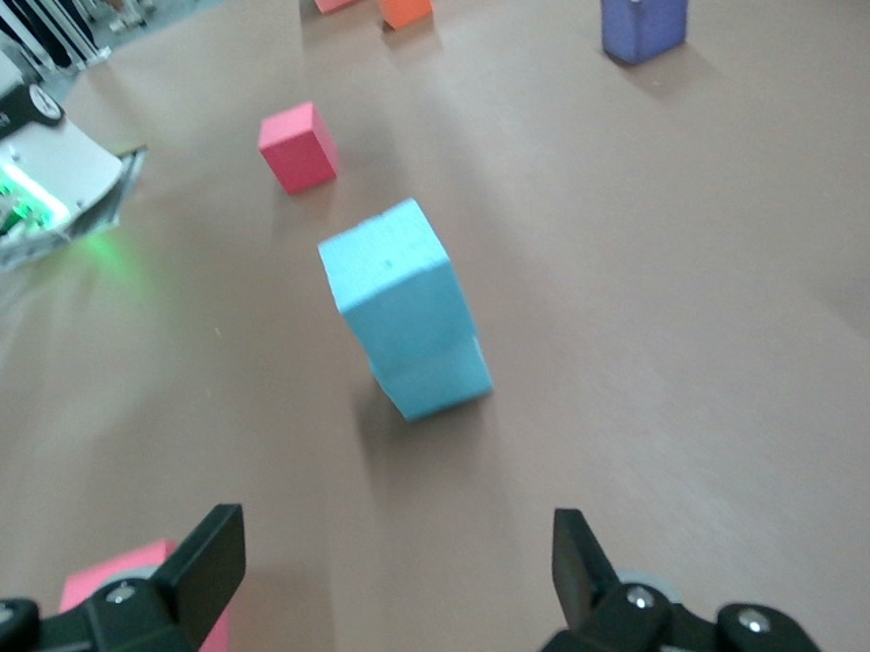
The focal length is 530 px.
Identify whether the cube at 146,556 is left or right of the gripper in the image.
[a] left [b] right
a
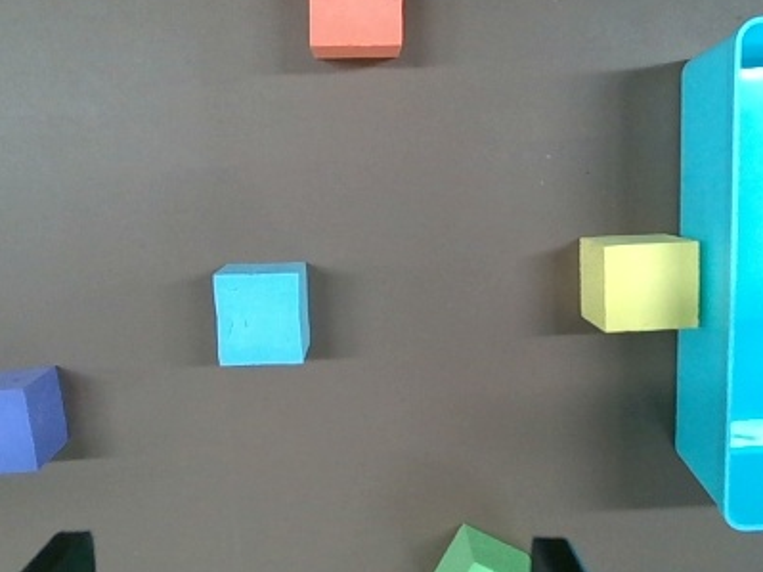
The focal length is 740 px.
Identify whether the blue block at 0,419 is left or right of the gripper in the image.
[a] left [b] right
a
